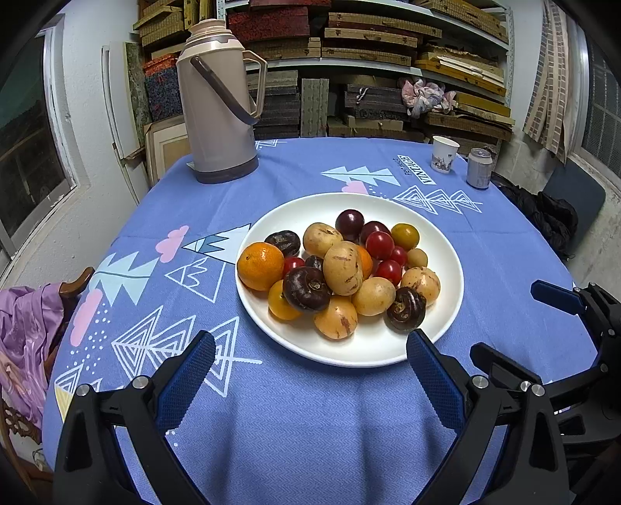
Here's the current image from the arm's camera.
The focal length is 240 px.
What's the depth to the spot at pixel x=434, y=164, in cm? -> Close to 51.6 cm.
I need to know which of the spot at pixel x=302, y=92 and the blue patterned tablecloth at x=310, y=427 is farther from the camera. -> That's the spot at pixel x=302, y=92.
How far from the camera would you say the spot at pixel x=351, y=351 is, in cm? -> It's about 20.2 cm away.
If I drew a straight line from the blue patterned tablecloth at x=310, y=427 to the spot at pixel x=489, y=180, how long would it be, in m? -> About 0.622 m.
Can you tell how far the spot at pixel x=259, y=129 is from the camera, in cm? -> Depth: 128.6 cm.
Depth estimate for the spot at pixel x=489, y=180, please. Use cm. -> 44.2 cm, roughly.
